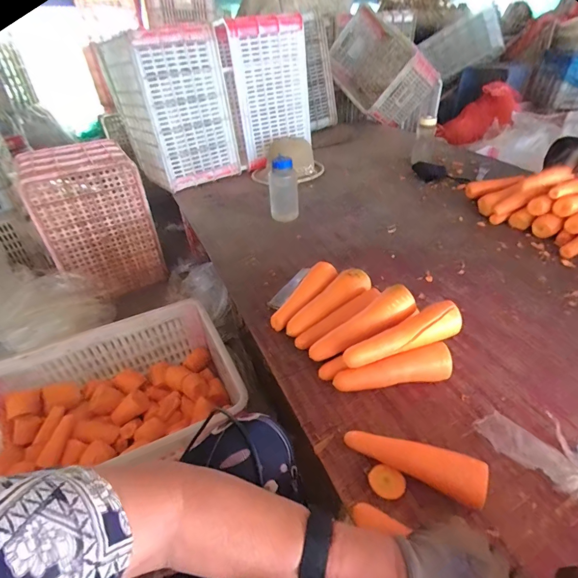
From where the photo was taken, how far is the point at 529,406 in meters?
0.53

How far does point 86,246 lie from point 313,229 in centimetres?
78.2

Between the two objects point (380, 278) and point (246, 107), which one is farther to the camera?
point (246, 107)

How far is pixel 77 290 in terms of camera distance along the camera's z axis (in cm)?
116.1

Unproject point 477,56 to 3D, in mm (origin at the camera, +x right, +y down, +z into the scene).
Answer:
(1156, -1426, 2183)

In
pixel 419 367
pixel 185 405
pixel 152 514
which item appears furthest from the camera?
pixel 185 405

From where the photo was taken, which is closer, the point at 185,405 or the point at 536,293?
the point at 536,293

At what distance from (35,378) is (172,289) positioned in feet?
1.81

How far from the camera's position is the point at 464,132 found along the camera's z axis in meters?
2.08

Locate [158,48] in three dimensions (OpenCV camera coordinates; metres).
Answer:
(-0.385, -0.710, 1.053)

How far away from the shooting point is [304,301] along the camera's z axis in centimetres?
67.6

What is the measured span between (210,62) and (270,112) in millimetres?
262

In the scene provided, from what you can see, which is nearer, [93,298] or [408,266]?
[408,266]

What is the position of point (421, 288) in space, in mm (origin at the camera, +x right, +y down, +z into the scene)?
(281, -1, 756)

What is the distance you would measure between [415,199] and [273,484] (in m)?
0.94

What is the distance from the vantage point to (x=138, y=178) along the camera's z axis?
119.0 cm

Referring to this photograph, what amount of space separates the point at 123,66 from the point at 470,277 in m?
1.24

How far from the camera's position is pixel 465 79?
7.450ft

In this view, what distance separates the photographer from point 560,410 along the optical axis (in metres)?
0.52

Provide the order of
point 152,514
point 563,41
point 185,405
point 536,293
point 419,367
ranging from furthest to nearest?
point 563,41 > point 185,405 > point 536,293 > point 419,367 > point 152,514

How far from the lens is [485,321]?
2.178 ft

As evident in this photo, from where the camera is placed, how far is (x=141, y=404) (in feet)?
2.63

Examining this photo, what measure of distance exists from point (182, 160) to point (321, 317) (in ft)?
2.87
